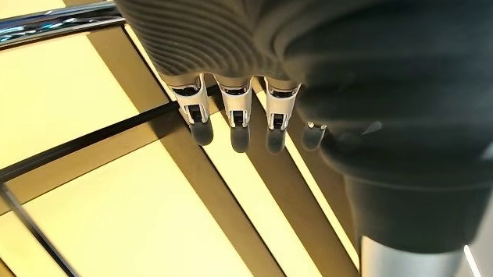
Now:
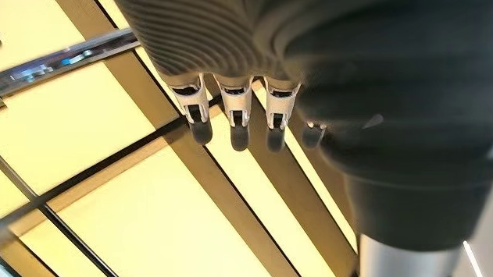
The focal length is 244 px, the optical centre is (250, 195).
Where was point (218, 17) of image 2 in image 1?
on the gripper
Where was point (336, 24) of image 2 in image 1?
on the gripper
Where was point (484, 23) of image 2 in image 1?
on the gripper
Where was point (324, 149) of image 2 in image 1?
on the gripper
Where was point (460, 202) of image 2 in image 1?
on the gripper
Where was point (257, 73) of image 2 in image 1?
on the gripper
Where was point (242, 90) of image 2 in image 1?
on the gripper
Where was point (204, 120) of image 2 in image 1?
on the gripper
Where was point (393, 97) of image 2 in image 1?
on the gripper
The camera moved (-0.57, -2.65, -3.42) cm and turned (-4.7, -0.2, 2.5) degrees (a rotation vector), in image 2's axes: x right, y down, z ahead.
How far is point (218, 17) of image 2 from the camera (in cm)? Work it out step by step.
Same point in image 1: it moves with the camera, so can't triangulate
Depth ≈ 5.2 cm
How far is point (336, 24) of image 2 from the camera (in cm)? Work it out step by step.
Same point in image 1: it moves with the camera, so can't triangulate
Depth ≈ 4.1 cm
